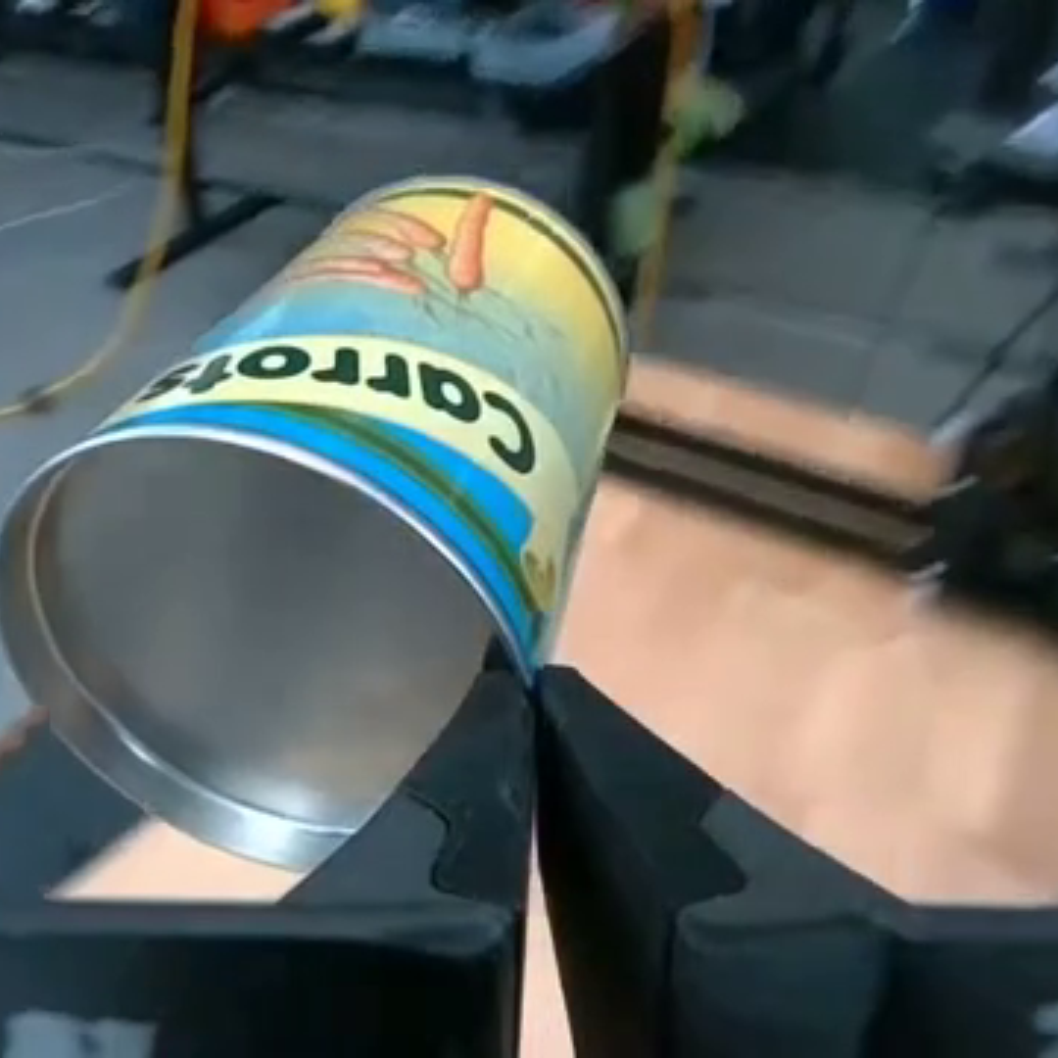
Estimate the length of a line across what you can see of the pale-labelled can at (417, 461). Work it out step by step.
True size ≈ 11.2 cm
Opposite edges: (78, 752), (616, 291)
Size in the image = √((616 - 78)² + (752 - 291)²) = 708 px
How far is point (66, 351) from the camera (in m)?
2.530
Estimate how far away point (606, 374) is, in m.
0.151
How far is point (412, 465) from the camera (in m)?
0.105
